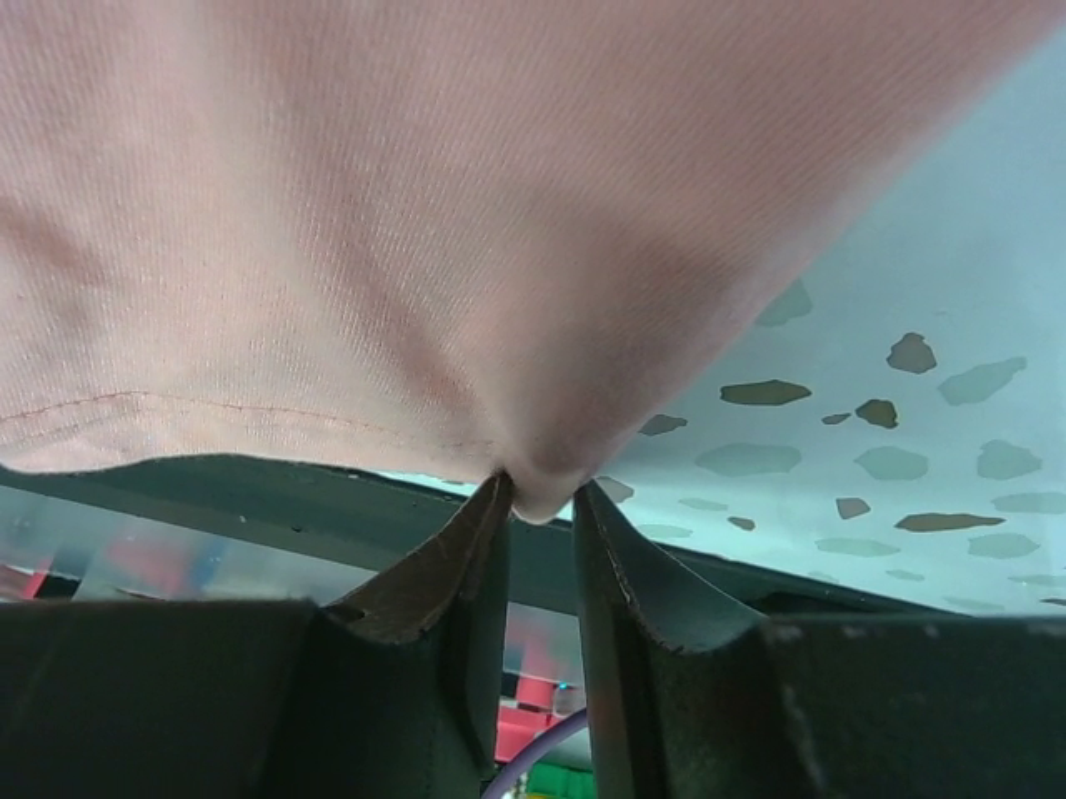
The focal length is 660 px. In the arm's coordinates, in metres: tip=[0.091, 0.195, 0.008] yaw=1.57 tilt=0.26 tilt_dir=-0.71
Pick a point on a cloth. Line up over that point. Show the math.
Cloth: pixel (430, 237)
Spot straight below the gripper: (540, 488)
Gap right in the image ≈ -0.012 m
Gap up in the image ≈ 0.082 m
Image right, in the arm's axes = (cos(yaw), sin(yaw)) = (cos(1.57), sin(1.57)) = (0.001, 1.000)
Image up, in the arm's axes = (-sin(yaw), cos(yaw)) = (-1.000, 0.001)
Move = gap right × image right + gap up × image up = -0.012 × (0.001, 1.000) + 0.082 × (-1.000, 0.001) = (-0.082, -0.012) m
New position = tip + move = (0.091, 0.195) + (-0.082, -0.012) = (0.009, 0.183) m
Length of the move = √((-0.082)² + (-0.012)²) = 0.083 m
Lined up before moving (within 0.02 m)? 0.083 ≥ 0.02, so no
